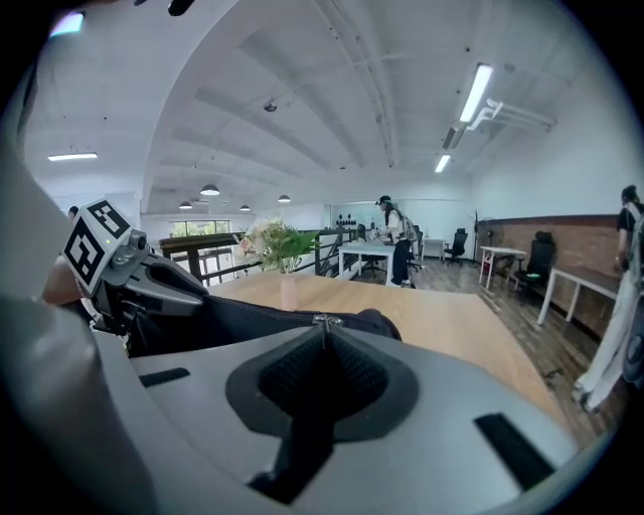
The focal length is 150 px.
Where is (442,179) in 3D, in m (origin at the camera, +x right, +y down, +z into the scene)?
(3.992, -2.524, 4.035)

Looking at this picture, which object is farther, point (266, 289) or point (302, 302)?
point (266, 289)

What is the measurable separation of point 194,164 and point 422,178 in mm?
7305

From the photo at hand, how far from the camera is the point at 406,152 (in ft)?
12.315

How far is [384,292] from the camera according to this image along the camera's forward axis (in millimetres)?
617

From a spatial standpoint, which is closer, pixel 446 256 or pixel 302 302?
pixel 302 302

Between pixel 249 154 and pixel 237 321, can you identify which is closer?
pixel 237 321

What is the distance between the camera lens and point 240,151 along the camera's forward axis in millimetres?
3565

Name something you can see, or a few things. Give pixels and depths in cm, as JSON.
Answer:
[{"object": "bag", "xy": [253, 317], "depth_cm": 14.8}]

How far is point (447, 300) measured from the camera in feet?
1.593

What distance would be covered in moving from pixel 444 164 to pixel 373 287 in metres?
4.697

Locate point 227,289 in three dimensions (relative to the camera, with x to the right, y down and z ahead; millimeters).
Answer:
(-467, 170, 665)

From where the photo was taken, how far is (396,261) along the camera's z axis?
6.983 ft

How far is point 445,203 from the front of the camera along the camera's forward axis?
410.2 centimetres

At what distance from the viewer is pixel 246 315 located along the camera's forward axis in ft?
0.492

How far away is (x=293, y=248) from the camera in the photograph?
457 mm

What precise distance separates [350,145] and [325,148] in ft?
2.457

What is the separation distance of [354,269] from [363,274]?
9.54 inches
